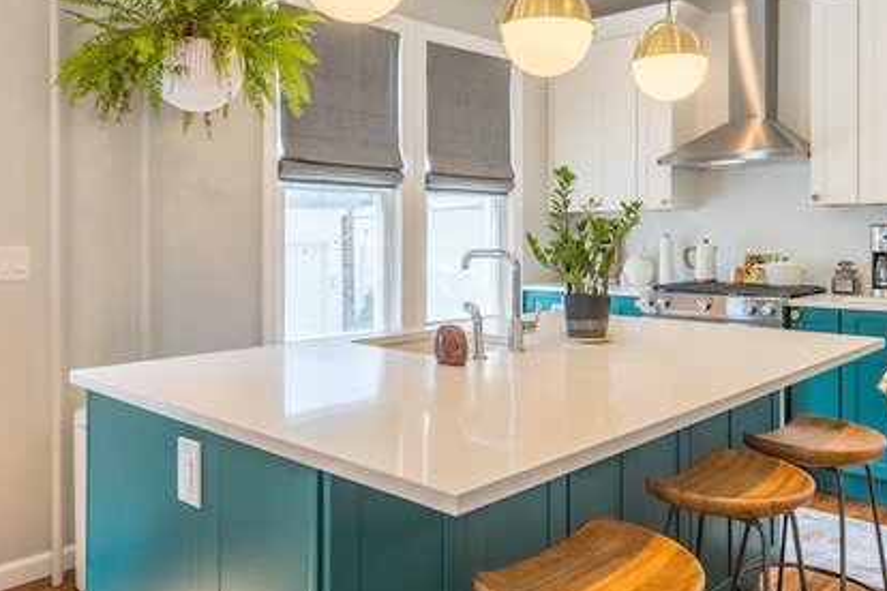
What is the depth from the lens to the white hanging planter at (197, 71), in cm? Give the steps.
Edges: (161, 78), (244, 78)
Physical size across the view ≈ 27.4 cm
Size in the image = 244 − 161 = 83 px
Focal length ≈ 790 px
Depth = focal length × physical size ÷ size in the image = 790 × 27.4 ÷ 83 = 260.8 cm
